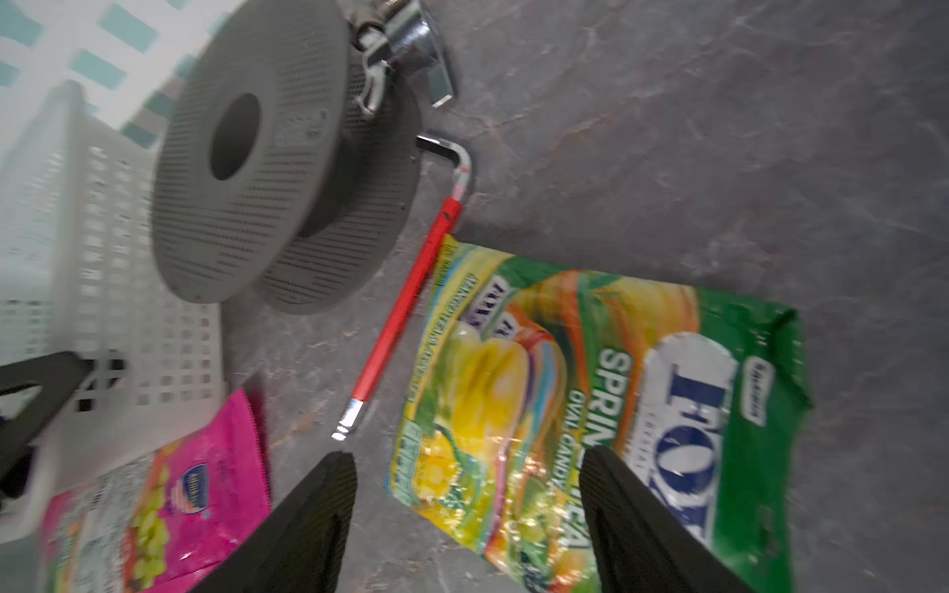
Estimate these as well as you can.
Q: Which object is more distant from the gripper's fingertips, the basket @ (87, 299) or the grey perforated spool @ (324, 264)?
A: The basket
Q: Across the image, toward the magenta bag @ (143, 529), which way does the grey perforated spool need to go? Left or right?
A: Left
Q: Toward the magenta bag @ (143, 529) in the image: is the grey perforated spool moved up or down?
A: Down
